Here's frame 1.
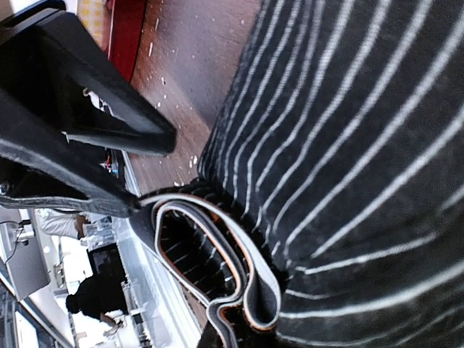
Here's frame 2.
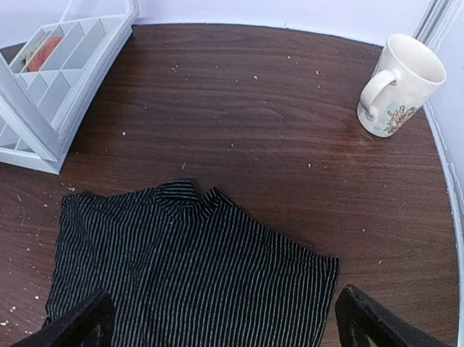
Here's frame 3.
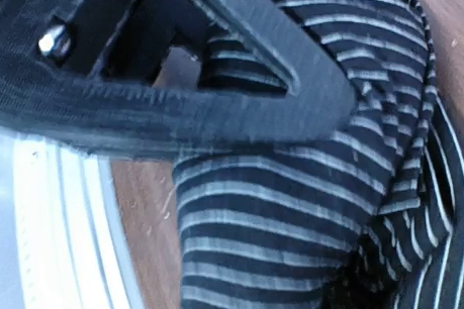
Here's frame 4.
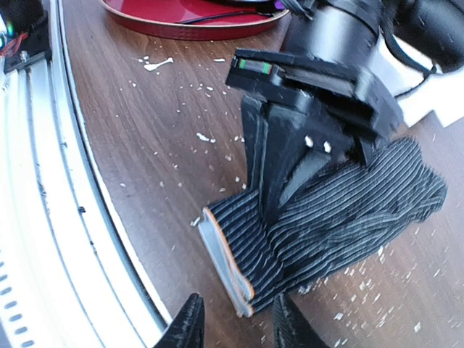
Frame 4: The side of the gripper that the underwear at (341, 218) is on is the right.
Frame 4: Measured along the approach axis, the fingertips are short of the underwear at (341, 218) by 8.6cm.
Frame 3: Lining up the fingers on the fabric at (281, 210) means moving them 0.2cm to the right and 4.5cm up.
